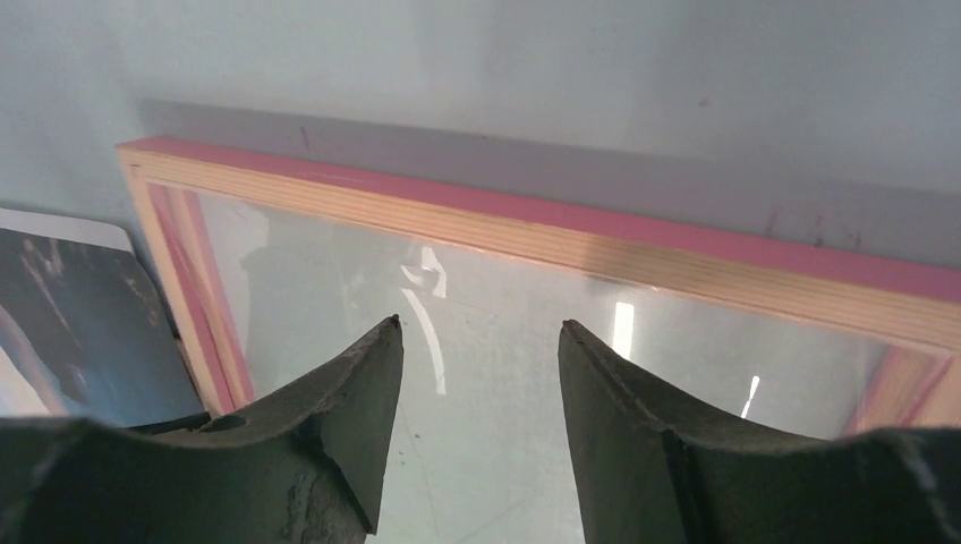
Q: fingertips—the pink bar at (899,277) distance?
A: 116 mm
